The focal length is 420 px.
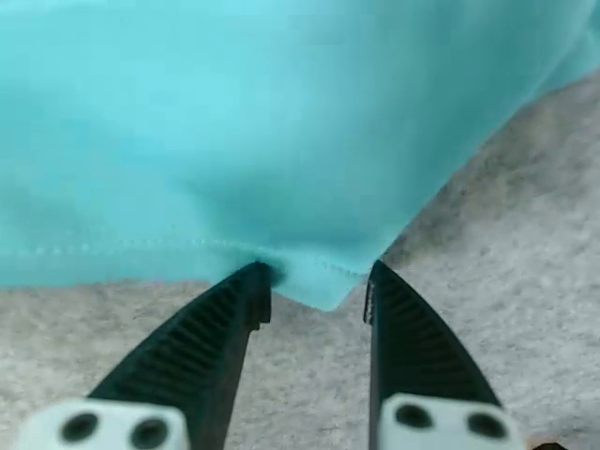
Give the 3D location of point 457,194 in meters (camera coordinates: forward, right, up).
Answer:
(0.116, 0.044, 0.007)

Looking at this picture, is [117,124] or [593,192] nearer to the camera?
[117,124]

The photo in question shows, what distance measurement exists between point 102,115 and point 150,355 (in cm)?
5.4

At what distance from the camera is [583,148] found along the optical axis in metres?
0.109

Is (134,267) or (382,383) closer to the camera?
(382,383)

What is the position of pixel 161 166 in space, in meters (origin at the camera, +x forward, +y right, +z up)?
(0.105, -0.033, 0.013)

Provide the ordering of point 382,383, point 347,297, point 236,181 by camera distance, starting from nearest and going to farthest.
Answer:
point 382,383, point 236,181, point 347,297

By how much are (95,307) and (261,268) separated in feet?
0.175

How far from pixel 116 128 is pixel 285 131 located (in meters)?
0.039

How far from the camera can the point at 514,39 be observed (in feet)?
0.293

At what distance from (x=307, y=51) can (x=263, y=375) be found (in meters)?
0.118

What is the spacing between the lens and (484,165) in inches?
4.35

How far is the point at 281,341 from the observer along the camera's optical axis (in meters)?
0.149

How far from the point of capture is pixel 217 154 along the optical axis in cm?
10.4

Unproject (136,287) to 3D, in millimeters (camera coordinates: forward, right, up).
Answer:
(128, -47, -20)

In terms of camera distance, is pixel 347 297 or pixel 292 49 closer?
pixel 292 49

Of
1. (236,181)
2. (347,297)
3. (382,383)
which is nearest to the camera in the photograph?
(382,383)

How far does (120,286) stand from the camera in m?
0.127

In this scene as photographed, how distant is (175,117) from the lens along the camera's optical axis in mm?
97

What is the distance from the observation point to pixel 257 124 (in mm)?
99

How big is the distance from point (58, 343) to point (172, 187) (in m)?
0.075

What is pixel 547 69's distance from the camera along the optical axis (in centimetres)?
9.3
